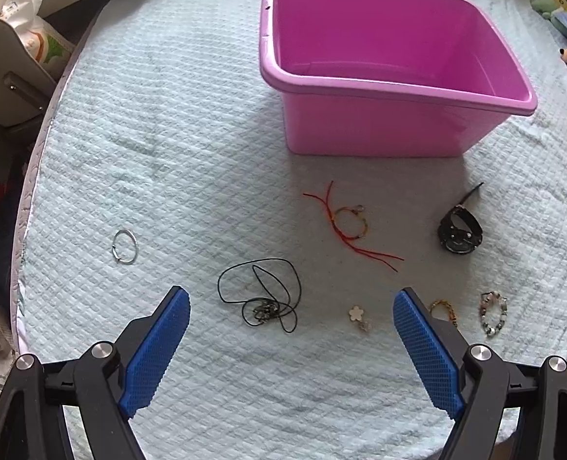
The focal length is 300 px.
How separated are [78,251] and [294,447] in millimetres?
432

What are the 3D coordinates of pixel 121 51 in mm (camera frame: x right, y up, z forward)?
(-366, 388, 506)

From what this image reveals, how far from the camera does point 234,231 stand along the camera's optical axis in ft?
1.331

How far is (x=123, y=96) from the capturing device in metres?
0.477

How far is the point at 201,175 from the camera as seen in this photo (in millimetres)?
430

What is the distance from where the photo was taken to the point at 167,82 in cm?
47.4

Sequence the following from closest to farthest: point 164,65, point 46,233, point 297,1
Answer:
point 297,1 < point 46,233 < point 164,65

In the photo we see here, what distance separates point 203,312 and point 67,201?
12.26 inches

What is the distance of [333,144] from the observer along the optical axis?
1.299 feet

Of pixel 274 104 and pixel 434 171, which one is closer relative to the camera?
pixel 434 171

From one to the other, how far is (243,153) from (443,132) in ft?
0.962

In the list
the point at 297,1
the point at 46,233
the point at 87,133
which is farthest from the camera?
the point at 87,133

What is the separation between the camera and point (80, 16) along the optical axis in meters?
0.563

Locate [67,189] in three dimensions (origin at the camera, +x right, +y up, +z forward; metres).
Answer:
(-0.382, 0.065, 0.425)

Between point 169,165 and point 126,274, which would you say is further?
point 169,165

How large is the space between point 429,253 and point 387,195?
0.349 ft

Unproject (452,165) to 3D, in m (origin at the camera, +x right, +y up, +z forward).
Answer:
(0.280, 0.103, 0.432)

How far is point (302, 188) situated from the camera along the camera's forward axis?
42.4cm

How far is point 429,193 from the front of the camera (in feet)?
1.374

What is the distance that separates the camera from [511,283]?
1.235 feet

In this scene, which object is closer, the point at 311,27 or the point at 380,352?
the point at 380,352

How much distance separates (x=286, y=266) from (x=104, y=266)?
0.277 metres
